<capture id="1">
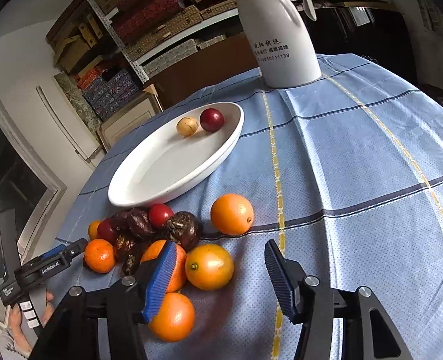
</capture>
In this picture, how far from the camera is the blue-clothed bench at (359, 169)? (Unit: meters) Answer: ~0.151 metres.
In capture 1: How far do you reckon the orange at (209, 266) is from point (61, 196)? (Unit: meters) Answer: ~1.450 metres.
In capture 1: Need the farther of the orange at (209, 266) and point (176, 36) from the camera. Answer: Point (176, 36).
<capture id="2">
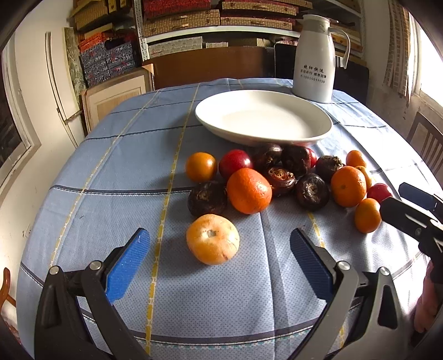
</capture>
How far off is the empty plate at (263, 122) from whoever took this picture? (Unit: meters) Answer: ~0.300 metres.
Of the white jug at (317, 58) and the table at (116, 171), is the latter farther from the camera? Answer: No.
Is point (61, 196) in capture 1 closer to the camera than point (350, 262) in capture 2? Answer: No.
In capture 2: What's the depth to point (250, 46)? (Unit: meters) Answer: ~0.937 metres.
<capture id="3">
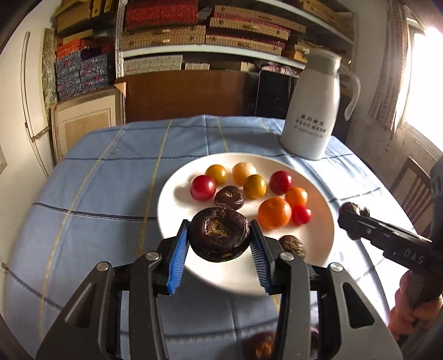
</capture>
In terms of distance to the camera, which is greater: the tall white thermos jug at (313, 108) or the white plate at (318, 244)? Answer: The tall white thermos jug.
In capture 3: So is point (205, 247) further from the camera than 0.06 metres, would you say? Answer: Yes.
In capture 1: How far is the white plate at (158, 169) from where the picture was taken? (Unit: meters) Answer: ~0.319 metres.
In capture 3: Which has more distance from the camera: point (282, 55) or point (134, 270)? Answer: Point (282, 55).
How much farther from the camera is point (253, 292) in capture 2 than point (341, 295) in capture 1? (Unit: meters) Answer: 0.053 metres.
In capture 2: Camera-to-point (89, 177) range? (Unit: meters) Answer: ~0.232 metres.
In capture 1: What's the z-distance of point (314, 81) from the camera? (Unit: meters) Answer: ~0.339 metres.
